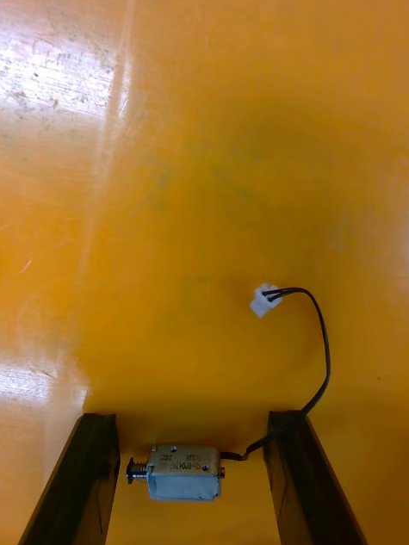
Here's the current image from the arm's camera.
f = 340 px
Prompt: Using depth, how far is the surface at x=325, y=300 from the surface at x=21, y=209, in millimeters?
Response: 81 mm.

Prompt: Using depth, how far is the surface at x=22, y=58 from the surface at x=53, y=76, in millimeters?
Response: 7 mm.

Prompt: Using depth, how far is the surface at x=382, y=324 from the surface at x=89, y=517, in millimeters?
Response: 88 mm.

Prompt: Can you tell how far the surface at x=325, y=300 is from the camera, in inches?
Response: 3.6 in.

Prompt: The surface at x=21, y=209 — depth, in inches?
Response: 3.1 in.

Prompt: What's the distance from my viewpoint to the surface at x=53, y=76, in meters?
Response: 0.072 m.

